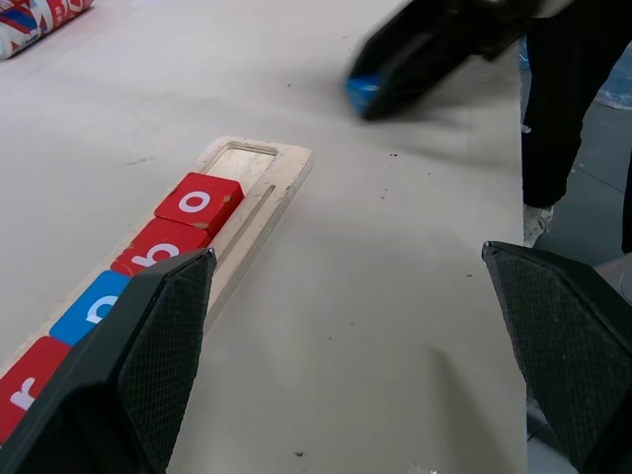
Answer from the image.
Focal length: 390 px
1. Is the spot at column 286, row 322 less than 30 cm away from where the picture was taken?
yes
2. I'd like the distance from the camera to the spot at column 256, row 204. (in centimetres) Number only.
18.4
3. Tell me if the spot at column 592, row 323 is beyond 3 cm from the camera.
yes
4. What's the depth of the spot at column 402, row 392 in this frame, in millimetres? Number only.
121
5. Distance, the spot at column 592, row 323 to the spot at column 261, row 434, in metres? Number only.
0.092
